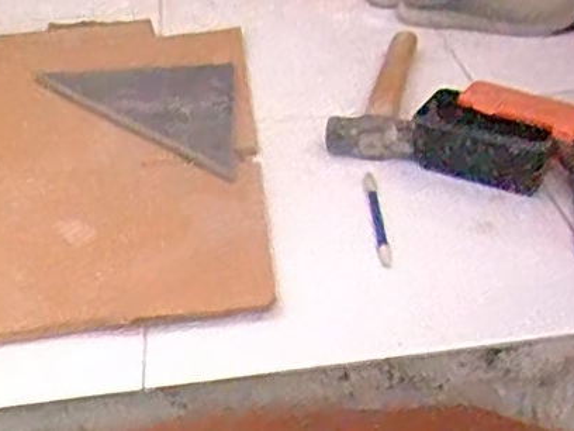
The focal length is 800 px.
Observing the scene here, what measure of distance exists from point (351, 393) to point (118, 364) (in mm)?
202

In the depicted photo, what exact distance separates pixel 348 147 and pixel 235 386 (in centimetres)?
29.2

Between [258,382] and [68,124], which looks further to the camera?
[68,124]

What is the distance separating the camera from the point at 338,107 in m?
0.917

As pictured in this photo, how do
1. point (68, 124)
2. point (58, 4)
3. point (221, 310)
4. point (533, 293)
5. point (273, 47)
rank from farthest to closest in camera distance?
point (58, 4), point (273, 47), point (68, 124), point (533, 293), point (221, 310)

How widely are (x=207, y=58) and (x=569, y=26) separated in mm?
512

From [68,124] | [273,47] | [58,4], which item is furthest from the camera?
[58,4]

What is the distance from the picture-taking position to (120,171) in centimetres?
85.6

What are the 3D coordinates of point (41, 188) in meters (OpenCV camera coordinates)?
(-0.256, -0.029, 0.845)

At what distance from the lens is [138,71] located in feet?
3.289

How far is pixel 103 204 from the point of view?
0.806 metres

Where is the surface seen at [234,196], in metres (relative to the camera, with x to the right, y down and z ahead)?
(-0.052, -0.019, 0.791)

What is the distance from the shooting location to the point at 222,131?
0.893 meters

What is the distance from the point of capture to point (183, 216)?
77.4 cm

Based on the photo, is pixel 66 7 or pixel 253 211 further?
pixel 66 7

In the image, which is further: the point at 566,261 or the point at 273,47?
the point at 273,47

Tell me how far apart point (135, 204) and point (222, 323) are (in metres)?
0.183

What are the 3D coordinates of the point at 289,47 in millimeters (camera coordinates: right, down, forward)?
(3, -221, 1049)

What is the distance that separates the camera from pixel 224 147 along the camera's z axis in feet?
2.864

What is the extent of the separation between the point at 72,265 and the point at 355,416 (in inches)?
11.43

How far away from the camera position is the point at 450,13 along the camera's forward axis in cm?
111.9

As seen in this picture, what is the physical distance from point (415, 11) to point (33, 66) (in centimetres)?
52.8

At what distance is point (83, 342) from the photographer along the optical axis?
2.232ft
